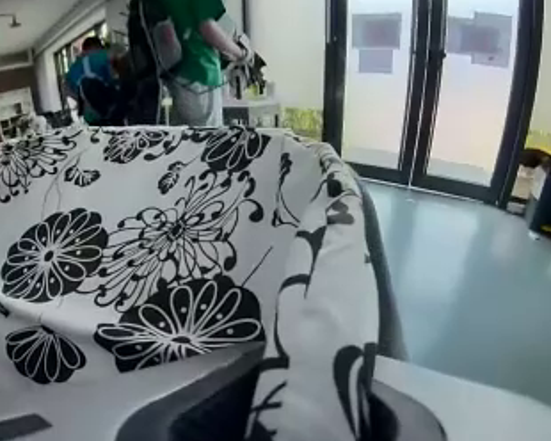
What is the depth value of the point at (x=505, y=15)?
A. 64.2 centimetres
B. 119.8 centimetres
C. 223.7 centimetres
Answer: B
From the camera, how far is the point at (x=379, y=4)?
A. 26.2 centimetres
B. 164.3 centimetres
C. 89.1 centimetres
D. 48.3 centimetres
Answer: B
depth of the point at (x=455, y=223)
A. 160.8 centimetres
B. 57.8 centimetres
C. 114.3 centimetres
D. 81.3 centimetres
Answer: A
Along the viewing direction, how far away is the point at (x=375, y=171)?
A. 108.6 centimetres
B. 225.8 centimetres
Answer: B
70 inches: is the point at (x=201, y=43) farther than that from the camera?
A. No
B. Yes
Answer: A
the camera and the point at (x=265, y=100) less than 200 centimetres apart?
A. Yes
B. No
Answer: A
